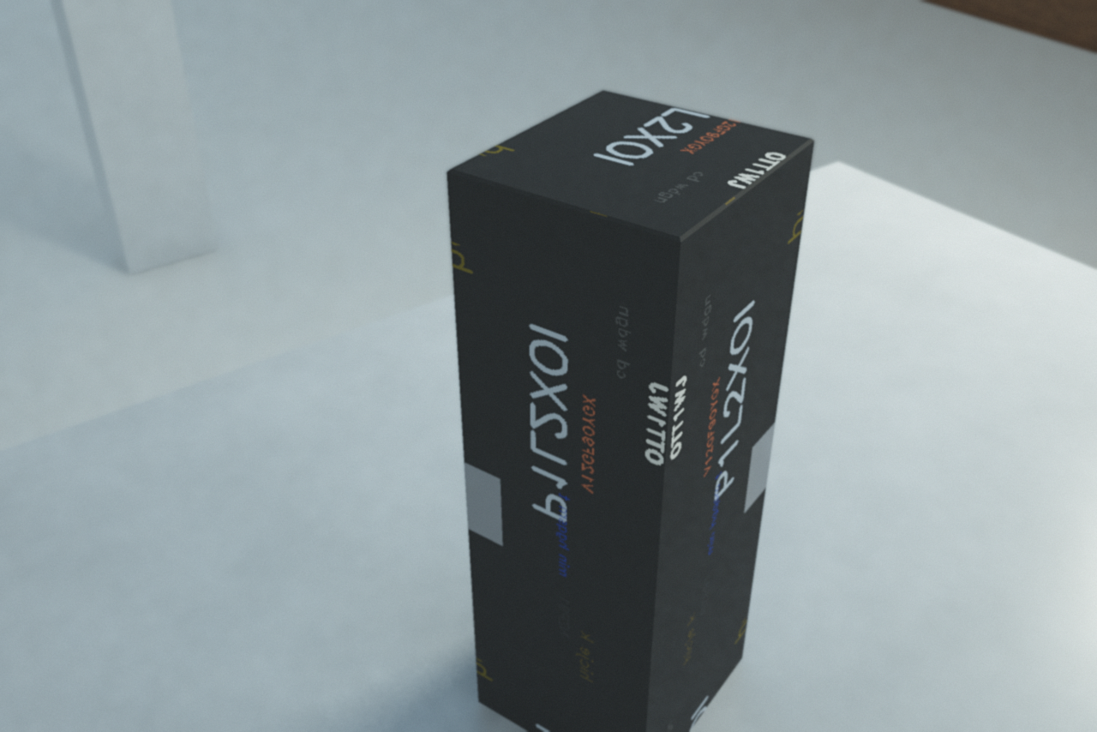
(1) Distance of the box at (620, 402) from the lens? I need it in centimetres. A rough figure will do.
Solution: Its depth is about 28 cm.
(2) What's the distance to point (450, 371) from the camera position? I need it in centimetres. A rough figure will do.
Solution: 57 cm.
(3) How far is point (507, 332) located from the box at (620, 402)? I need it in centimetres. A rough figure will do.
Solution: Somewhere around 4 cm.
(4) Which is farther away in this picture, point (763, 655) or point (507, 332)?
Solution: Point (763, 655), it's more distant.
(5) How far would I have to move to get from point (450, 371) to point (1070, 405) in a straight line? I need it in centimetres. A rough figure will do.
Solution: Roughly 31 cm in a straight line.
